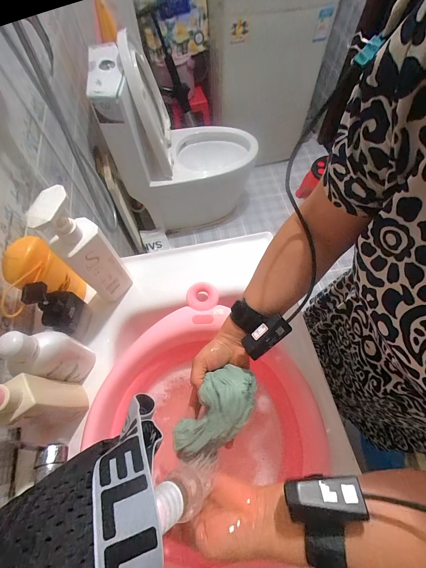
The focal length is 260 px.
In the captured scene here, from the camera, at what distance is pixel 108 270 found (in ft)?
1.49

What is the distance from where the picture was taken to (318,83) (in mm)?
1449

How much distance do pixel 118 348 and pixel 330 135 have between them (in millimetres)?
1881

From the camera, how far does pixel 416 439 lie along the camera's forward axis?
22.63 inches

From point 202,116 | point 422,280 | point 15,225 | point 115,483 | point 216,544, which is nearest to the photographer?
point 115,483

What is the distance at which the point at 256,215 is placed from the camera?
5.204 feet

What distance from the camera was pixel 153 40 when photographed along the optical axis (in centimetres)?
134.6

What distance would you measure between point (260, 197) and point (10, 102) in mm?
1303

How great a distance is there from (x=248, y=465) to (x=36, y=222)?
0.49 m

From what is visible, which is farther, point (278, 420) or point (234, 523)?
point (278, 420)

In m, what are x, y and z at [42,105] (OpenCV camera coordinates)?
(-0.429, -0.448, 0.650)

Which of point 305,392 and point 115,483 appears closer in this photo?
point 115,483

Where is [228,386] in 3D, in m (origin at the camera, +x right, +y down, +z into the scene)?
(0.021, 0.138, 0.349)

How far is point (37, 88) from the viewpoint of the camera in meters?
0.61

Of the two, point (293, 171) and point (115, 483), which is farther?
point (293, 171)

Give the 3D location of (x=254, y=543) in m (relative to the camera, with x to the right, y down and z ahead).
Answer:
(0.042, 0.263, 0.262)

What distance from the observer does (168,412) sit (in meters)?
0.49

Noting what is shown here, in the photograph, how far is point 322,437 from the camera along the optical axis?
465 mm

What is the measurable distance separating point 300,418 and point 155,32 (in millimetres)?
1801

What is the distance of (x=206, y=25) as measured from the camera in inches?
49.39

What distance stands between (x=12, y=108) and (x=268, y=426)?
0.83 m

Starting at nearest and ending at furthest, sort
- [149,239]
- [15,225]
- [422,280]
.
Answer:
[422,280]
[15,225]
[149,239]

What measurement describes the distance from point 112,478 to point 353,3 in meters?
2.02
